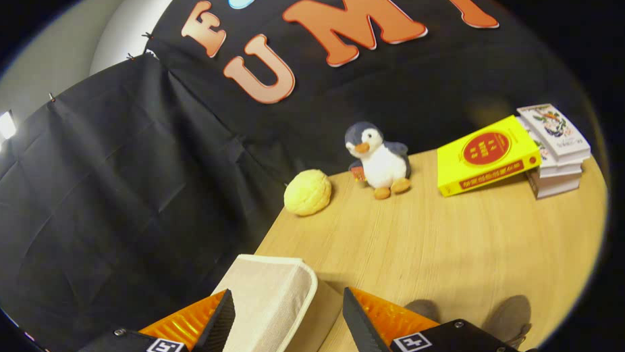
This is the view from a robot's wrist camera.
1. Depth to the surface at column 250, row 326, please. I need it in inches. Tell me briefly.
I'd say 9.4 in.
2. Tell me the distance from the viewpoint to the surface at column 242, row 90. I need it in inches. Tell me briefly.
35.0 in or so.
3. Say the depth of the surface at column 106, row 232. I need it in inches. Tell me briefly.
About 22.9 in from the camera.
